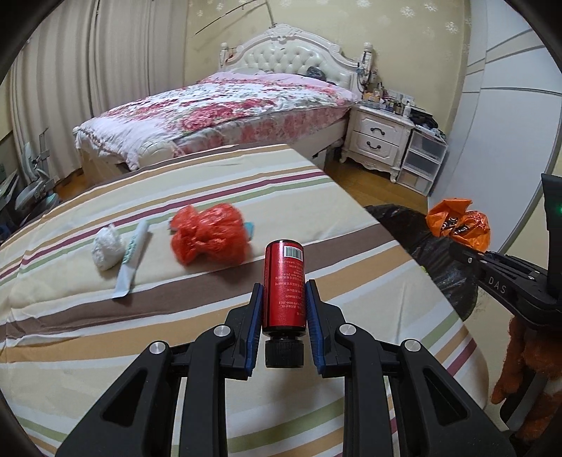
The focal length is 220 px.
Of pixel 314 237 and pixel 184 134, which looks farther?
pixel 184 134

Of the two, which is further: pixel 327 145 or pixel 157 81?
pixel 157 81

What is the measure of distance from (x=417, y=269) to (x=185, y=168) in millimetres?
356

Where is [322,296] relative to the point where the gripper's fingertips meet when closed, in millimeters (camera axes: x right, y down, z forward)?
(33, 16, 44)

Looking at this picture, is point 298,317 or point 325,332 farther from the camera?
point 298,317

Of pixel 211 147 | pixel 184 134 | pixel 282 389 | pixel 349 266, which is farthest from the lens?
pixel 211 147

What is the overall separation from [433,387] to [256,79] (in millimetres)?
2213

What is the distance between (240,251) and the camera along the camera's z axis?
180 mm

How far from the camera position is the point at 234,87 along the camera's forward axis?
4.150 ft

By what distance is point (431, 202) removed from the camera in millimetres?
1424

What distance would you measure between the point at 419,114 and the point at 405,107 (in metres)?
0.145

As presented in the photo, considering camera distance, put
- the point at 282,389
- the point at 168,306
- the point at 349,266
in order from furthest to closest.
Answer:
1. the point at 349,266
2. the point at 168,306
3. the point at 282,389

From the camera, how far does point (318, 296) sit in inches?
3.87

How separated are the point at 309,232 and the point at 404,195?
5.459ft

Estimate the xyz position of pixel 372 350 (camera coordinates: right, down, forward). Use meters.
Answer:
(0.030, 0.039, 0.062)

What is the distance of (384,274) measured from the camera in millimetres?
193

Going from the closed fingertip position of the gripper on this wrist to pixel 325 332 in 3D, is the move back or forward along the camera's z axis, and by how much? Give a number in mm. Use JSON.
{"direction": "back", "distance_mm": 54}

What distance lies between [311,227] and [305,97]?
1083 mm

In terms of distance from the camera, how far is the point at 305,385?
0.404 ft

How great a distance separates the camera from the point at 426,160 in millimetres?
1431

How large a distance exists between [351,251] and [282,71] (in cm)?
240.5

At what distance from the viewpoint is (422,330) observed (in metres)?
0.150

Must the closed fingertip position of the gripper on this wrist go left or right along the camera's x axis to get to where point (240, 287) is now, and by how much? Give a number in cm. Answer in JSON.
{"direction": "left", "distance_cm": 3.7}

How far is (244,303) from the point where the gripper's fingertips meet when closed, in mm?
51

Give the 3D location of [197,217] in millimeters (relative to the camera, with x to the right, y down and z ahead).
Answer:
(-77, -17, 181)

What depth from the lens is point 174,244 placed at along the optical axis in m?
0.180

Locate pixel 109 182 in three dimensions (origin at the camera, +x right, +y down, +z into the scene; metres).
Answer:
(-0.319, -0.098, 0.288)
